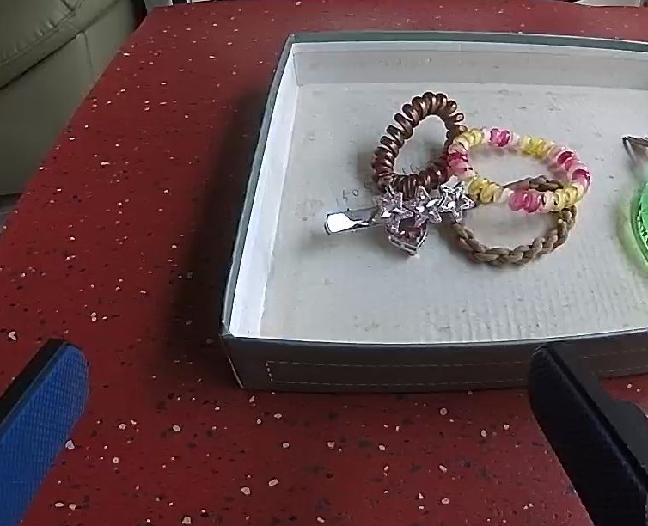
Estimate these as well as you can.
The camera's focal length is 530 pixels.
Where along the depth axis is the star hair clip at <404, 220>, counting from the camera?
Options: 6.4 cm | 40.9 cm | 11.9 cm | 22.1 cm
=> 22.1 cm
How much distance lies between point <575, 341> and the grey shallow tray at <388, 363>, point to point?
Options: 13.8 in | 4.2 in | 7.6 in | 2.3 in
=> 2.3 in
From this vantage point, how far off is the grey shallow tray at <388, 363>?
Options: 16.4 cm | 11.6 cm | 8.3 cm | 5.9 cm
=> 16.4 cm
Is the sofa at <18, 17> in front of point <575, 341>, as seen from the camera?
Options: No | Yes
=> No
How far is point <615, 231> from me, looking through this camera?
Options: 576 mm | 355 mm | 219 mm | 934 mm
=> 219 mm
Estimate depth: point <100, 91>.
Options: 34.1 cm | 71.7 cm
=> 34.1 cm
